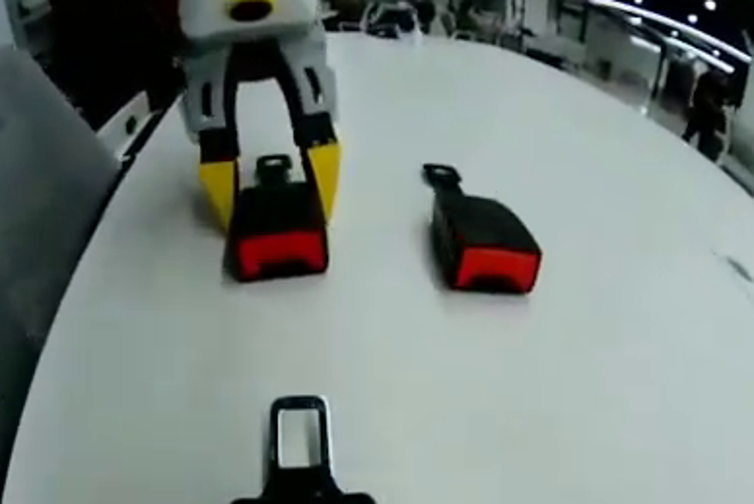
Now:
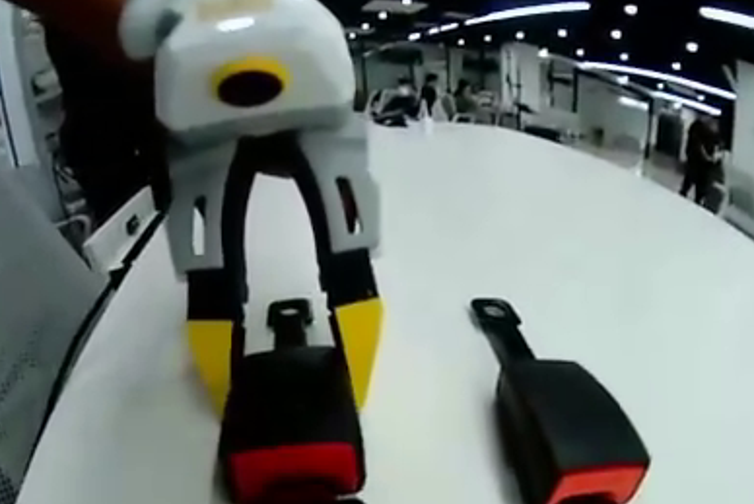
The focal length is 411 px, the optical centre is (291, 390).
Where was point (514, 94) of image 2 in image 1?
[517, 18]
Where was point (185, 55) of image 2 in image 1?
out of view
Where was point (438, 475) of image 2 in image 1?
[382, 263]
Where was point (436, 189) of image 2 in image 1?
[413, 91]
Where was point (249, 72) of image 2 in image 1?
[252, 1]
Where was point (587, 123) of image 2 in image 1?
[594, 55]
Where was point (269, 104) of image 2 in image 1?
[262, 20]
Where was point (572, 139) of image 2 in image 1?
[575, 67]
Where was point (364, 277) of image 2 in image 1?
[326, 131]
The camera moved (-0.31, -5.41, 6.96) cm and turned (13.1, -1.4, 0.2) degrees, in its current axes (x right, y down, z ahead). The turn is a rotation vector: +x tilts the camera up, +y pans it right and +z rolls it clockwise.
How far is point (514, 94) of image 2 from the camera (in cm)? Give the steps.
In image 1: (517, 18)
Lens distortion: too large to triangulate
Depth by eye ≈ 390.8 cm
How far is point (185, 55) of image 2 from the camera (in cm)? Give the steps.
In image 1: out of view, so can't triangulate
Depth by eye ≈ 9.6 cm
